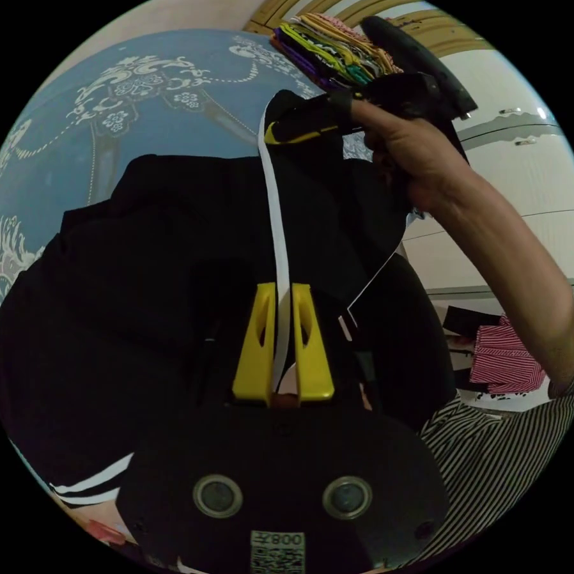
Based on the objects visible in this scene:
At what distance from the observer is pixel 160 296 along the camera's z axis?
0.10m

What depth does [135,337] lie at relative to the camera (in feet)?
0.30

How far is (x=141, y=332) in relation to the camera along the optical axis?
0.310 ft

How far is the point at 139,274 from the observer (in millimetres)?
98

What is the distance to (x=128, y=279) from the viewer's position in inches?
3.69

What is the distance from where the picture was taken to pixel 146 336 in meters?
0.10
